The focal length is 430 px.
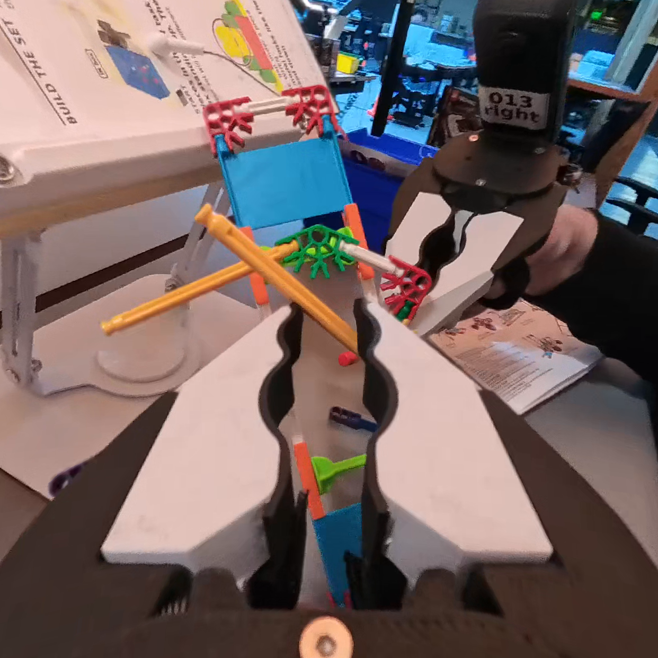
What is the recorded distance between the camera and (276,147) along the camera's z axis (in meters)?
0.18

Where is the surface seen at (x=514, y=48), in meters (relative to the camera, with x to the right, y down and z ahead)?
(0.091, -0.136, 0.216)

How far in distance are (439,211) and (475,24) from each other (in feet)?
0.29

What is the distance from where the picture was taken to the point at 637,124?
3.30 m

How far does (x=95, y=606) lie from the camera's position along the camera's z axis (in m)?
0.06

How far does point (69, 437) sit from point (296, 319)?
0.22 m

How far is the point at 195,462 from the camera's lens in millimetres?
76

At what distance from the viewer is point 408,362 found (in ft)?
0.34

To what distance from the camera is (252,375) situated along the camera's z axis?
0.10m

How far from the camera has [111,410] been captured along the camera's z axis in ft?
0.93

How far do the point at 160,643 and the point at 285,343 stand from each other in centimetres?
7.5

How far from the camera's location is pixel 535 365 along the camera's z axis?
391 mm

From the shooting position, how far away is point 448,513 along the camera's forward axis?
67 mm

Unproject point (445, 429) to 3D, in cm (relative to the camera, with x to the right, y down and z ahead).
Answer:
(2.3, 2.0, 8.3)

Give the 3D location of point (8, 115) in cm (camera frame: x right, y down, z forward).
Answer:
(-12.2, -8.1, 16.8)

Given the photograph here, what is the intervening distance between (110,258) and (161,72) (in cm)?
25.4
